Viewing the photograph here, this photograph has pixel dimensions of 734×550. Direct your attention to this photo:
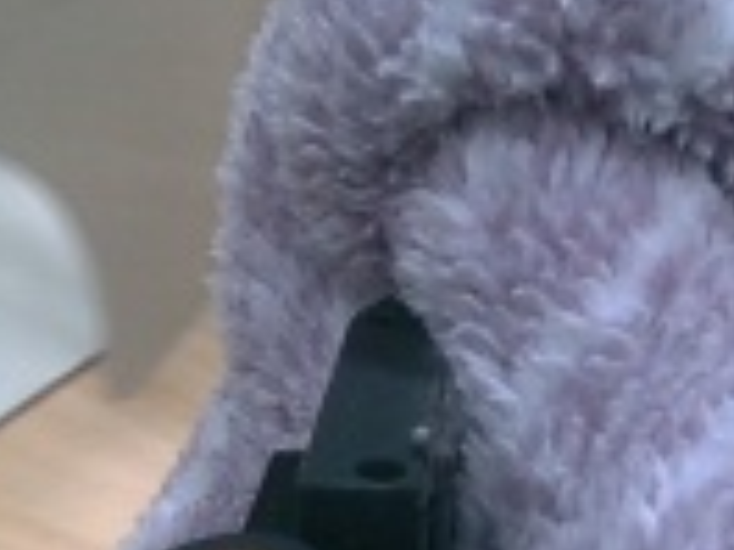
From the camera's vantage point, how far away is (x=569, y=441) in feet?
0.268

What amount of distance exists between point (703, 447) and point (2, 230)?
0.223 meters

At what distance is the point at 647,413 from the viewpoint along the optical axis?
81 millimetres

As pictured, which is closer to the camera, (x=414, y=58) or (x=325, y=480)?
(x=325, y=480)

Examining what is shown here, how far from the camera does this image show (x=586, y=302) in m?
0.087

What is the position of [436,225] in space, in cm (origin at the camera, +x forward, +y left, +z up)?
(9.3, -0.6, 0.4)

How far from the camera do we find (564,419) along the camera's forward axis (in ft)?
0.271

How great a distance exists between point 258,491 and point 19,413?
0.150m

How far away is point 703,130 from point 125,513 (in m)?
0.150

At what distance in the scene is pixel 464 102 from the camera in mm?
95

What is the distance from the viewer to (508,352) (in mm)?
87

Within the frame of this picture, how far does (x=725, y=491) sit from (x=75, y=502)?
16.1 centimetres

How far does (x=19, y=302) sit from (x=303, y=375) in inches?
6.50

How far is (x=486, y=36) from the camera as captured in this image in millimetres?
93

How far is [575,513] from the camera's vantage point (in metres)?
0.079

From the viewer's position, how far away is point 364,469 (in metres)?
0.077

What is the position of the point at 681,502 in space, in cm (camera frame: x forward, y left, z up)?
(7.7, -2.1, -1.5)

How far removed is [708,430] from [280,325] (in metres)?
0.043

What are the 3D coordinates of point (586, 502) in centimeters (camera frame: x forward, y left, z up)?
(7.9, -1.5, -1.5)
